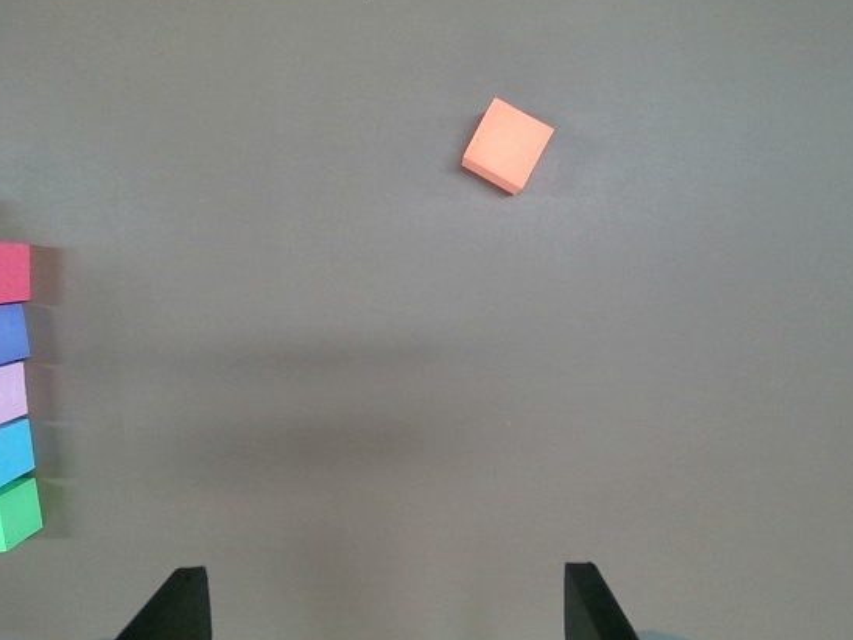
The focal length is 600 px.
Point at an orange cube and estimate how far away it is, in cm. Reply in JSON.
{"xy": [508, 144], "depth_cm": 54.5}
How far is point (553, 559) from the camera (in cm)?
67.8
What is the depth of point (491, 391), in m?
0.647
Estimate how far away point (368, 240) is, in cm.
62.4
